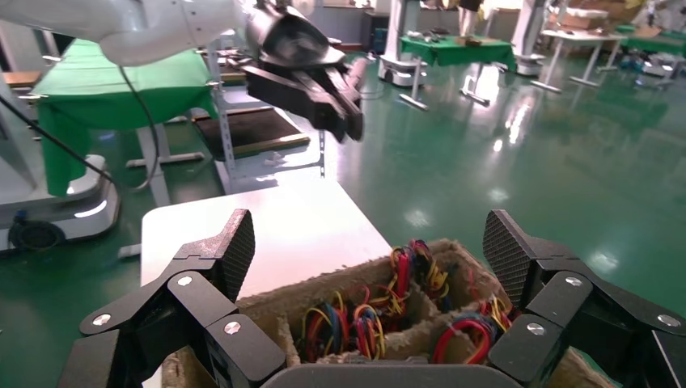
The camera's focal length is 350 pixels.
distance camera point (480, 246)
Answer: 75.6 in
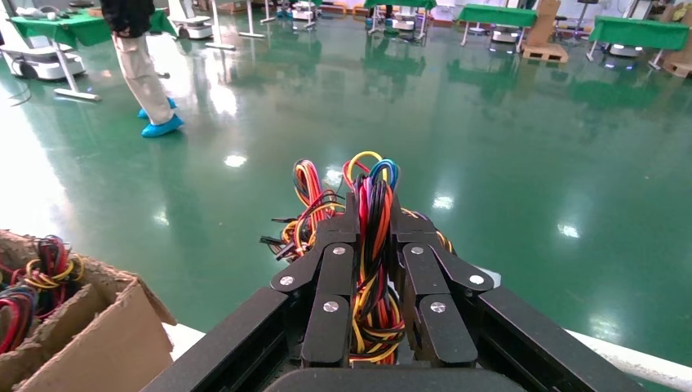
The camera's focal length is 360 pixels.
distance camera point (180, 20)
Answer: 203.1 in
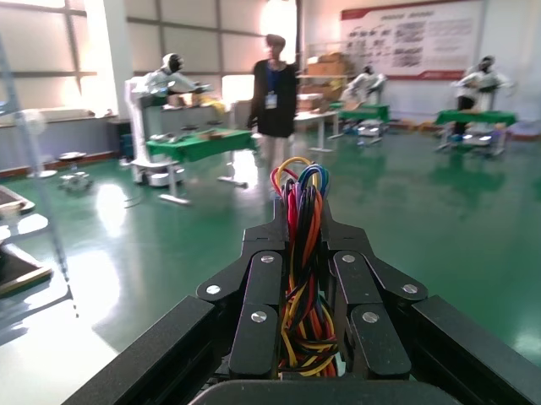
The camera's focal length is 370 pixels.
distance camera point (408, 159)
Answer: 222.7 in
